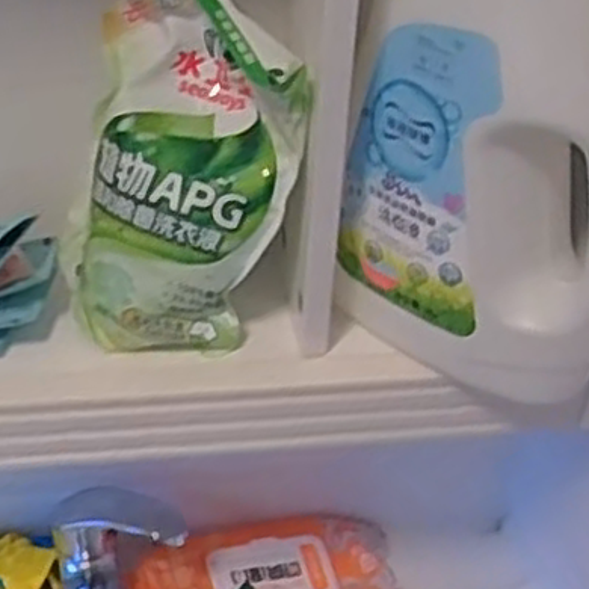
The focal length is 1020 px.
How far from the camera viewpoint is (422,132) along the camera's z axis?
505 mm

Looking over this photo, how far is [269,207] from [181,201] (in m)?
0.05

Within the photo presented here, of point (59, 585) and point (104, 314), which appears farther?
point (59, 585)

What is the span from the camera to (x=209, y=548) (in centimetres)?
83.9

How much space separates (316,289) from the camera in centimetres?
56.0

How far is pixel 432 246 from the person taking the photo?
0.53 m

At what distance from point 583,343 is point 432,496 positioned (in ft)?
1.43

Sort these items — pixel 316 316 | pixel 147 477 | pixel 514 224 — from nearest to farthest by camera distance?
pixel 514 224 → pixel 316 316 → pixel 147 477

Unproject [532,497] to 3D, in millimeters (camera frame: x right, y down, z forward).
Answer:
(204, 174, 861)

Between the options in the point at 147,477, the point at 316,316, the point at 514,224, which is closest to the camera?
the point at 514,224

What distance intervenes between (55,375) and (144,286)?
8.6 centimetres

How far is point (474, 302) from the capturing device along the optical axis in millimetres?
529

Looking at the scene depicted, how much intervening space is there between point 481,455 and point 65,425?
0.43 m

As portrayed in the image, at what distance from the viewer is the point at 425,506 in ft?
3.13

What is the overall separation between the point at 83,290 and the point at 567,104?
0.28 meters

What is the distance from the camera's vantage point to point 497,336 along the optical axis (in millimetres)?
533

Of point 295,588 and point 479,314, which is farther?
point 295,588

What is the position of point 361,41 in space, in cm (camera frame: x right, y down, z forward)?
(3.4, -12.7, 52.1)

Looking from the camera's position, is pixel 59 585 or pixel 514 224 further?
pixel 59 585

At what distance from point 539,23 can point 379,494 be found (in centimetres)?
60.9

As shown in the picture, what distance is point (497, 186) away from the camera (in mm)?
490

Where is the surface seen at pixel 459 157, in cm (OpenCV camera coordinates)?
(8.0, -6.6, 49.4)

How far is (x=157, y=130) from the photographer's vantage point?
537 millimetres
